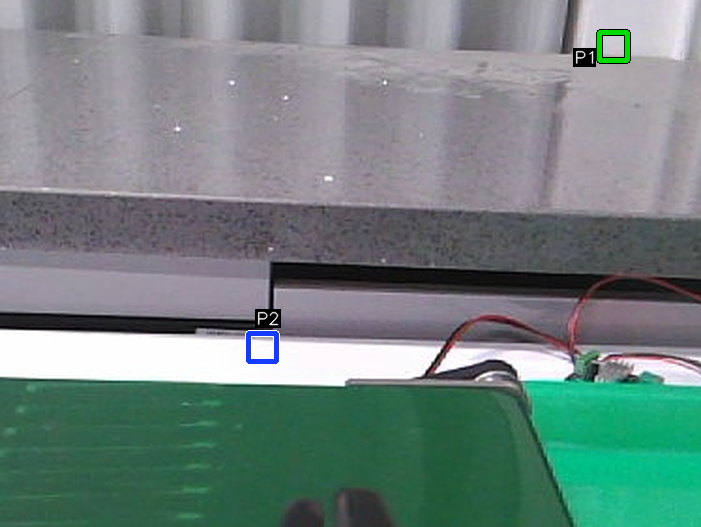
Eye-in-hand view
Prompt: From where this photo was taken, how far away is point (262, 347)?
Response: 21.7 in

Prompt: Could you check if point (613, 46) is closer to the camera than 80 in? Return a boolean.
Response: True

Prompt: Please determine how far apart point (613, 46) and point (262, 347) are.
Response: 26.6 in

